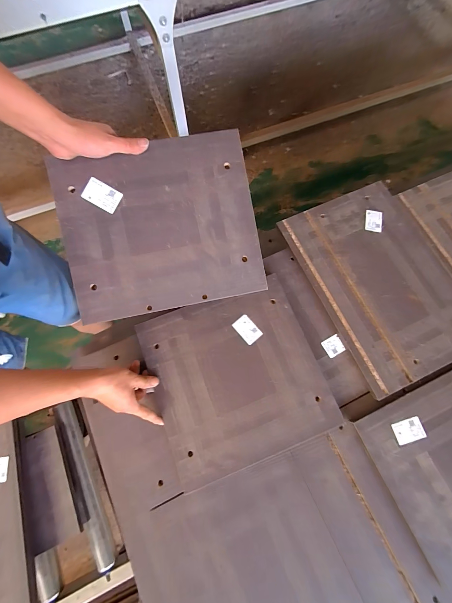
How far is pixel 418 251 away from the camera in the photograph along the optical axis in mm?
632

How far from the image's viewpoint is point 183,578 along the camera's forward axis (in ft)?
1.60

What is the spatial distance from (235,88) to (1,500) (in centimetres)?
219.1

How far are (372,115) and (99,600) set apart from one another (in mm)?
2739

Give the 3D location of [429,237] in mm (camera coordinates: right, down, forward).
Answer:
(521, -164, 650)

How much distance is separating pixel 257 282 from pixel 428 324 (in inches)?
16.76

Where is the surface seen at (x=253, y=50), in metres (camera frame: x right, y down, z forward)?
(0.178, -1.619, 1.647)

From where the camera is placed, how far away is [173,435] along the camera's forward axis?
519 millimetres

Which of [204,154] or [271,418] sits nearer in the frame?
[204,154]

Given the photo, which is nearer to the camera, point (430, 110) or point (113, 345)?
point (113, 345)

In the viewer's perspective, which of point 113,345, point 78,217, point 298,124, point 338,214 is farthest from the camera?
point 298,124

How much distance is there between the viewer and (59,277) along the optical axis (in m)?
0.62

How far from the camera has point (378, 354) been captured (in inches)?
22.29

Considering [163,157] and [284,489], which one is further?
[284,489]

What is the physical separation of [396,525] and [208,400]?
1.421ft

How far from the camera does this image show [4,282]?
0.50 meters

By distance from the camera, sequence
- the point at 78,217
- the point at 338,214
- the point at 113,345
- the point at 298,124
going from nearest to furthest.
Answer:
the point at 78,217
the point at 113,345
the point at 338,214
the point at 298,124

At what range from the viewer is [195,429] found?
1.707ft

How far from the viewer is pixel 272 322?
1.914 feet

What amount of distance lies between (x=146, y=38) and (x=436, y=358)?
2122mm

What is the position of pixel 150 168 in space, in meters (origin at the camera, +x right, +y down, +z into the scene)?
(-0.134, -0.236, 0.452)

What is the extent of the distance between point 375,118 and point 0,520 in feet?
8.20

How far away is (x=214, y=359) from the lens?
56.1cm
